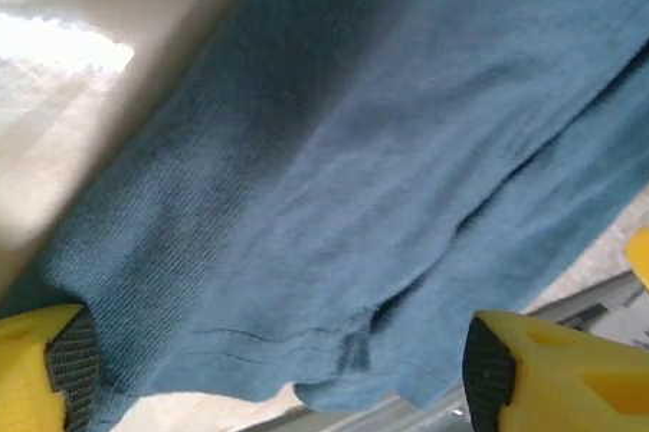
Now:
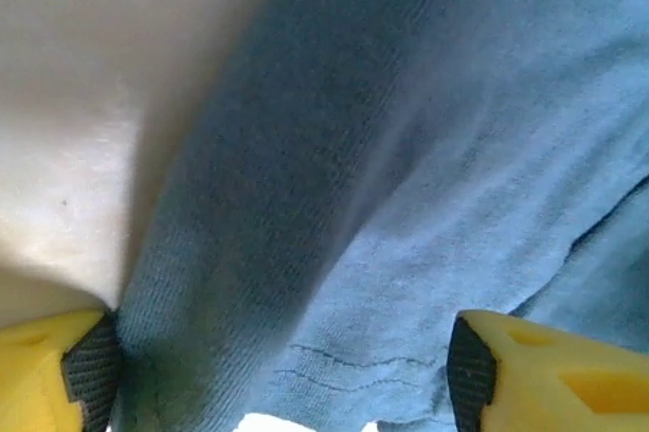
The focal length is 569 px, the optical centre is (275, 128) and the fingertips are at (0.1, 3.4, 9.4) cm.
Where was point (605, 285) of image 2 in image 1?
[483, 256]
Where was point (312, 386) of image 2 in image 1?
[240, 363]
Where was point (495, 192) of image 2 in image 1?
[394, 190]
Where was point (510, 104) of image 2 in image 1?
[408, 124]
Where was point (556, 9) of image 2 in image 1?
[444, 49]
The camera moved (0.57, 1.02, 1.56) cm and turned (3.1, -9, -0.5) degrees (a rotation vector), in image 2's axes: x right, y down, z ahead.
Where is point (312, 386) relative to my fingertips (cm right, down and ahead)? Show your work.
Match in image 1: (240, 363)
Lens distortion: small, but the point shifts too little to triangulate reliably
Depth by eye ≈ 12.4 cm
Right of the camera = (x − centre x) × depth ÷ focal length = (312 − 275) × 12.4 ÷ 569 = 0.8 cm
Down from the camera = (y − centre y) × depth ÷ focal length = (386 − 128) × 12.4 ÷ 569 = 5.6 cm
From the fingertips = (right, down, depth) − fingertips = (0.8, 5.6, 12.4) − (0.1, 3.4, 9.4) = (0.7, 2.2, 3.0) cm
Would closing now pinch that exact spot? no
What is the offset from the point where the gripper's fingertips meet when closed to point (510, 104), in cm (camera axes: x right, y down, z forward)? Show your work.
Match in image 1: (408, 124)
Lens distortion: small
Without the rotation = (408, 124) rotated by (-3.1, 9, 0.5) degrees = (507, 157)
Disparity in y = 157 − 104 = 53 px
Pixels from centre = 157 − 128 = 29 px
Depth = (focal length × move down − pixels from centre × move ahead) ÷ disparity = (569 × 1.02 − 29 × 1.56) ÷ 53 = (580.38 − 45.24) ÷ 53 = 535.14 ÷ 53 = 10.1 cm
Right of the camera = (x − centre x) × depth ÷ focal length = (510 − 275) × 10.1 ÷ 569 = 4.2 cm
Down from the camera = (y − centre y) × depth ÷ focal length = (104 − 128) × 10.1 ÷ 569 = -0.4 cm
From the fingertips = (right, down, depth) − fingertips = (4.2, -0.4, 10.1) − (0.1, 3.4, 9.4) = (4.1, -3.8, 0.7) cm
Would closing now pinch that exact spot? no
